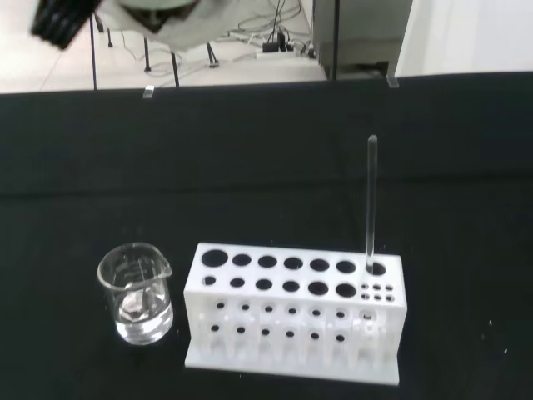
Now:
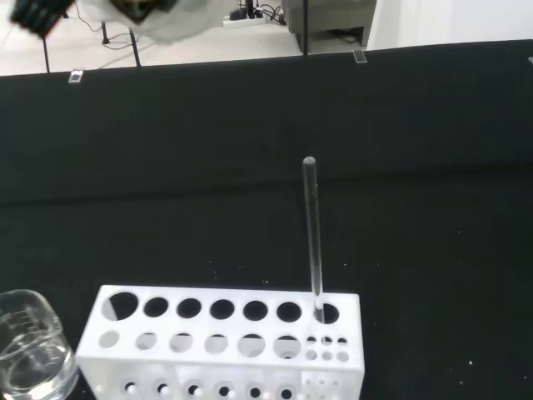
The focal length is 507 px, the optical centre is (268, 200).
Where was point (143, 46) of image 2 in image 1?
[184, 73]
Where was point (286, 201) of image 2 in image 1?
[333, 195]
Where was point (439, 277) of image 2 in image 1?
[464, 258]
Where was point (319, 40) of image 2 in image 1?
[346, 73]
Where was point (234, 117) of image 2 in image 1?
[286, 129]
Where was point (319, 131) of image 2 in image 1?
[359, 141]
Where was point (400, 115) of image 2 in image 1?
[429, 130]
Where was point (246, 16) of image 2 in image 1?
[278, 49]
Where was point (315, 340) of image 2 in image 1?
[367, 286]
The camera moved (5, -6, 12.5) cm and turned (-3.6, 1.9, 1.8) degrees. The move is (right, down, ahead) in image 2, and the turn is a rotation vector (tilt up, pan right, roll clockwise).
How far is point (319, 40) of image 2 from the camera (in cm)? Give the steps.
Same point in image 1: (346, 73)
Lens distortion: small
Without the rotation = (346, 73) rotated by (3.6, -1.9, -1.8) degrees = (326, 37)
Disparity in x = 326 - 319 = 7 px, too small to triangulate
Depth ~ 254.1 cm
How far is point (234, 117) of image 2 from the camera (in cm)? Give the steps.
Same point in image 1: (286, 129)
Lens distortion: small
Without the rotation = (286, 129) rotated by (3.6, -1.9, -1.8) degrees = (267, 96)
Disparity in x = 267 - 234 = 33 px
Pixels from centre = 267 - 268 = -1 px
Depth = (focal length * move right - pixels from centre * move ahead) / disparity = (507 * 5 - (-1) * 12.5) / 33 = (2535 - (-12.5)) / 33 = 2547.5 / 33 = 77.2 cm
